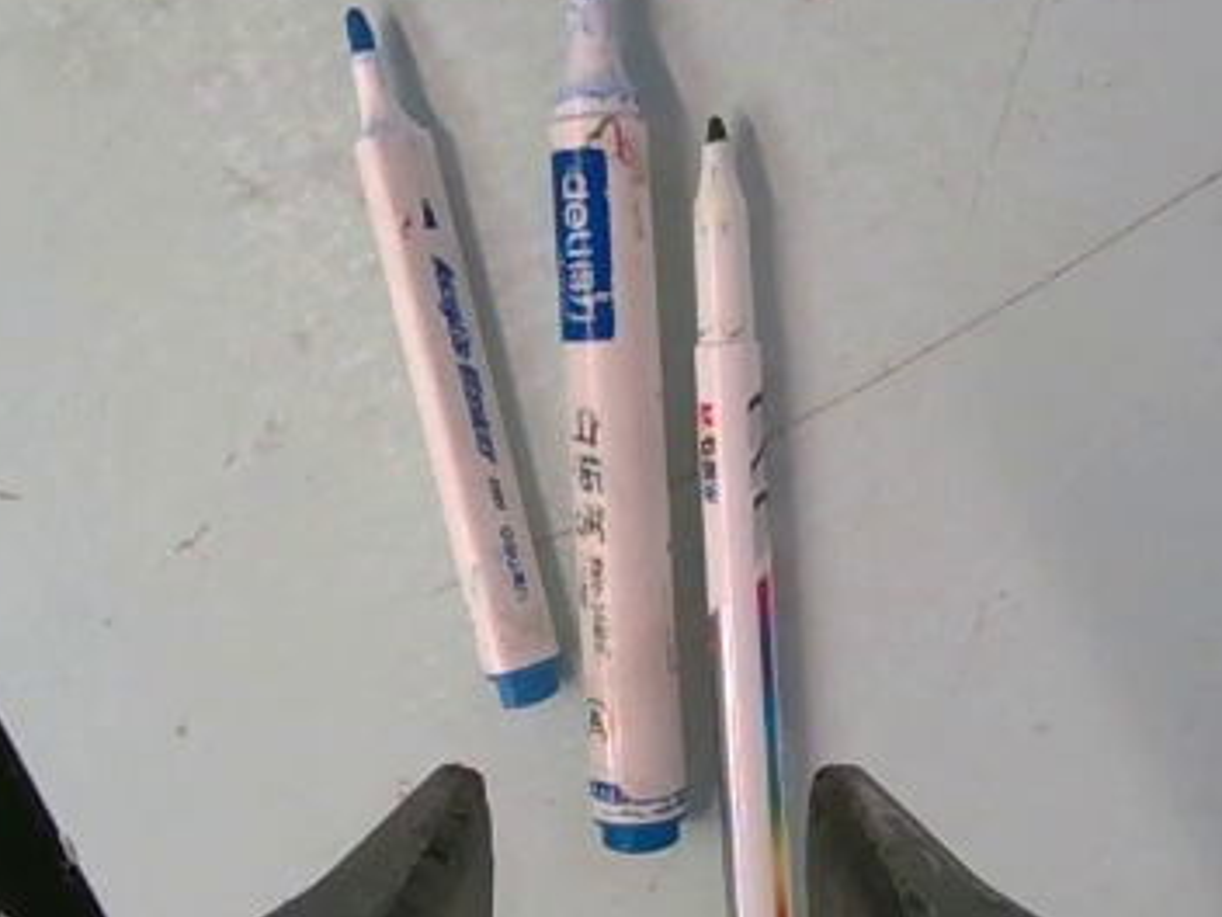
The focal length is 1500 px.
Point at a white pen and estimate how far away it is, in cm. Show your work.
Location: (397, 164)
Edges: (364, 15), (530, 704)
Size in pixels = √((530 - 364)² + (704 - 15)²) = 709 px
Physical size ≈ 11.1 cm
Distance = focal length · physical size / size in pixels = 1500 · 11.1 / 709 = 23.5 cm
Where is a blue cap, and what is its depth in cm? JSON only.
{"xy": [522, 686], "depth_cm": 24.2}
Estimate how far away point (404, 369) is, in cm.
24.8
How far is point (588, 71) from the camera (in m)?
0.217
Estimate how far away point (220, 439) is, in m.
0.260
